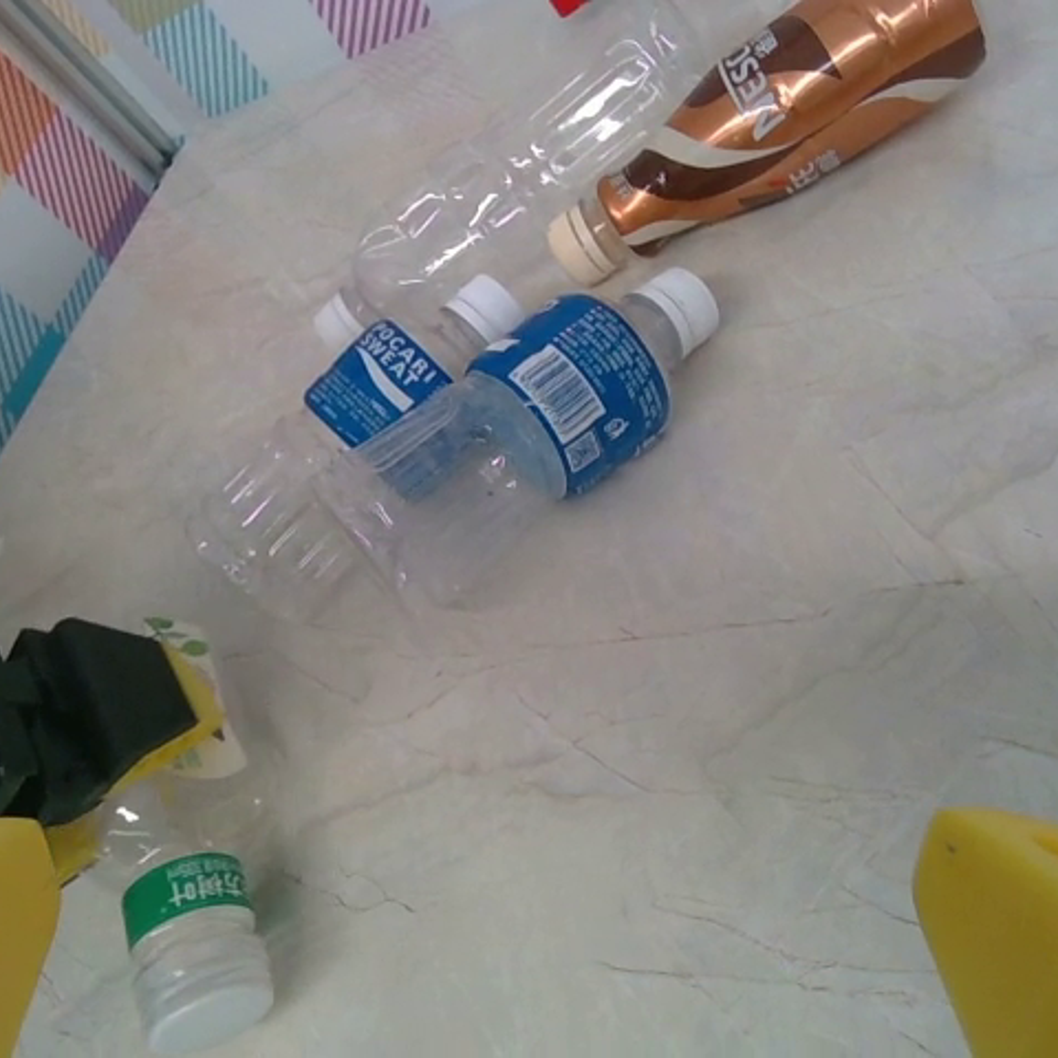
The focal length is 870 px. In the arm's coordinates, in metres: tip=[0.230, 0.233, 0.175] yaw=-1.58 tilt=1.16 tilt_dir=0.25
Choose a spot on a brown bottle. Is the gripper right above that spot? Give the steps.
Brown bottle: pixel (838, 76)
Spot straight below the gripper: (824, 1021)
Error right in the picture ≈ 0.081 m
Error up in the picture ≈ 0.274 m
Picture right, in the arm's axes = (cos(yaw), sin(yaw)) = (cos(-1.58), sin(-1.58)) = (-0.009, -1.000)
Picture up, in the arm's axes = (-sin(yaw), cos(yaw)) = (1.000, -0.009)
Move = error right × picture right + error up × picture up = 0.081 × (-0.009, -1.000) + 0.274 × (1.000, -0.009) = (0.273, -0.083) m
New position = tip + move = (0.230, 0.233) + (0.273, -0.083) = (0.503, 0.150) m
Length of the move = √(0.273² + (-0.083)²) = 0.285 m
Lined up (within 0.02 m)? 0.285 ≥ 0.02, so no
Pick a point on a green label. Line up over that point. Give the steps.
Green label: pixel (206, 880)
Spot straight below the gripper: (824, 1021)
Error right in the picture ≈ -0.175 m
Error up in the picture ≈ 0.046 m
Picture right, in the arm's axes = (cos(yaw), sin(yaw)) = (cos(-1.58), sin(-1.58)) = (-0.009, -1.000)
Picture up, in the arm's axes = (-sin(yaw), cos(yaw)) = (1.000, -0.009)
Move = error right × picture right + error up × picture up = -0.175 × (-0.009, -1.000) + 0.046 × (1.000, -0.009) = (0.048, 0.175) m
New position = tip + move = (0.230, 0.233) + (0.048, 0.175) = (0.278, 0.408) m
Length of the move = √(0.048² + 0.175²) = 0.181 m
Already lined up (within 0.02 m)? 0.181 ≥ 0.02, so no
